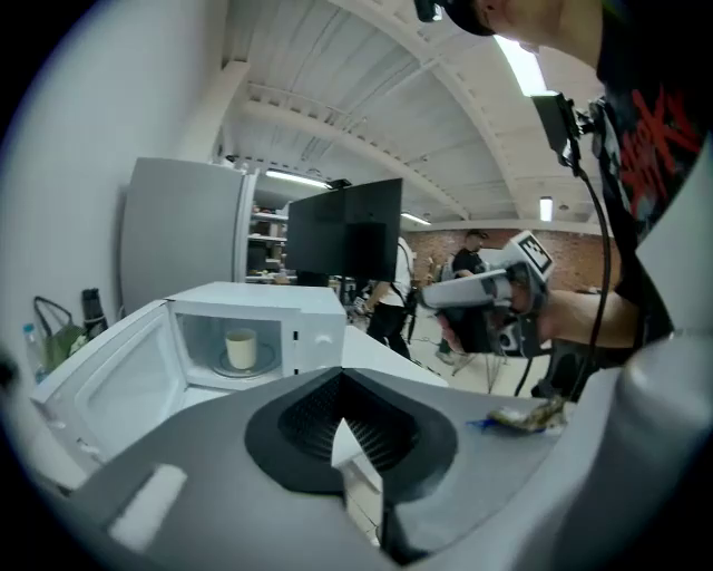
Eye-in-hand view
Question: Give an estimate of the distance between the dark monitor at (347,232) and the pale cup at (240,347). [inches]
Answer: Around 43.4 inches, point to point.

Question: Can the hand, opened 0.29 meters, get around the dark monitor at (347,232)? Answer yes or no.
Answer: No

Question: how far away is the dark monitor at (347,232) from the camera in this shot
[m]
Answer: Maybe 1.289 meters.

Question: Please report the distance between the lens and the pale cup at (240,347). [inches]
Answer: That's 14.8 inches.

